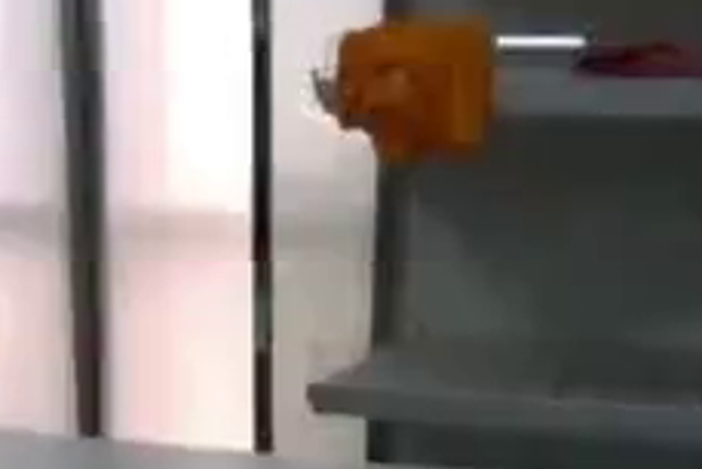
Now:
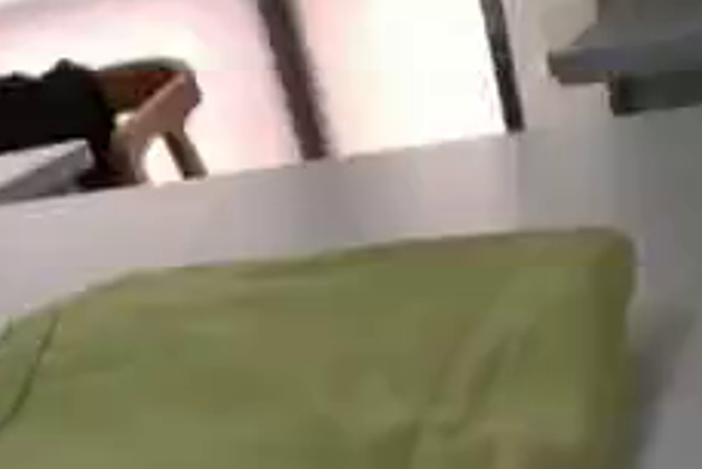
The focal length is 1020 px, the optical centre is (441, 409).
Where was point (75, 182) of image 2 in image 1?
out of view
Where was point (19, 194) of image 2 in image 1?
out of view
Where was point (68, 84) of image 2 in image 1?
out of view
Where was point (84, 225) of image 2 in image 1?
out of view
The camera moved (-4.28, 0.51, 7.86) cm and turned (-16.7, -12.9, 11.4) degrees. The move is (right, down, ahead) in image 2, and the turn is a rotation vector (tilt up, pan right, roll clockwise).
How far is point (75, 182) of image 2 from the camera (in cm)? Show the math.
Same point in image 1: out of view, so can't triangulate
Estimated depth: about 100.5 cm
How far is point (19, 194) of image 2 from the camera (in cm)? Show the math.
Same point in image 1: out of view, so can't triangulate
Estimated depth: about 93.0 cm
